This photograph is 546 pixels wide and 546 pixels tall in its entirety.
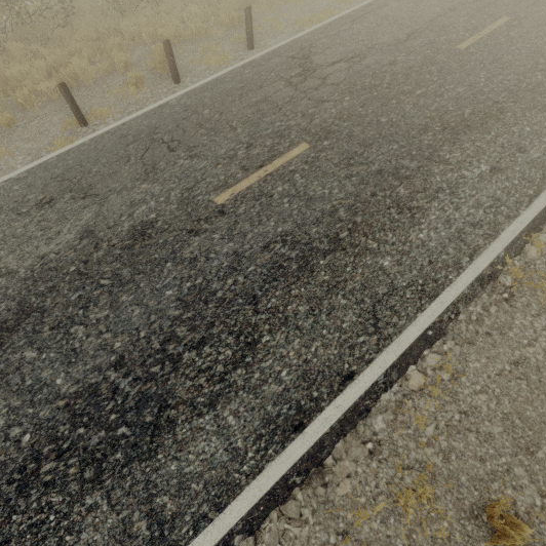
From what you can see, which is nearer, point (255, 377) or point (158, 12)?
point (255, 377)

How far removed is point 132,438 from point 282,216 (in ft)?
12.4

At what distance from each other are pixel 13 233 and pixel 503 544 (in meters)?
7.90

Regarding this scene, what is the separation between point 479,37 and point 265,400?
32.9 feet

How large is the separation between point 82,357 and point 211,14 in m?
11.0

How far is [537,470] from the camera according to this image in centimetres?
400

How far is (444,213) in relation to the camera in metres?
5.54

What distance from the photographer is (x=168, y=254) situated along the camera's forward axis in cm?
516

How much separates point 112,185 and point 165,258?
2156mm

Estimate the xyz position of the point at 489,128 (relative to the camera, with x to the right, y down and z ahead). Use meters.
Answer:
(4.22, -2.86, 6.53)

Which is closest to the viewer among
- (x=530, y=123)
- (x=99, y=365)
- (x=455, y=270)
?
(x=99, y=365)

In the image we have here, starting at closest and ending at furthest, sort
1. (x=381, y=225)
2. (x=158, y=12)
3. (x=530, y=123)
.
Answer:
(x=381, y=225)
(x=530, y=123)
(x=158, y=12)

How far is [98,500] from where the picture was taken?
366 cm

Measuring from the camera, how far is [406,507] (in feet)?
12.3

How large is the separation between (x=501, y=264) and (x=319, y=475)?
4.03 meters

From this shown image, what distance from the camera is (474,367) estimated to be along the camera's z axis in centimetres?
454

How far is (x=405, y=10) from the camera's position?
9218mm

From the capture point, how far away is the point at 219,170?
607 cm

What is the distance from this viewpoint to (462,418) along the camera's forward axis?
4.26 metres

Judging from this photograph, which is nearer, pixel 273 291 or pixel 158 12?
pixel 273 291

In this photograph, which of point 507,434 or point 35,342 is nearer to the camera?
point 507,434

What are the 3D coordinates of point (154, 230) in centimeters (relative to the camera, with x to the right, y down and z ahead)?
(-201, -73, 539)

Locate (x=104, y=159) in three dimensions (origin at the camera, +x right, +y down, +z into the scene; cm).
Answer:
(-348, -234, 641)
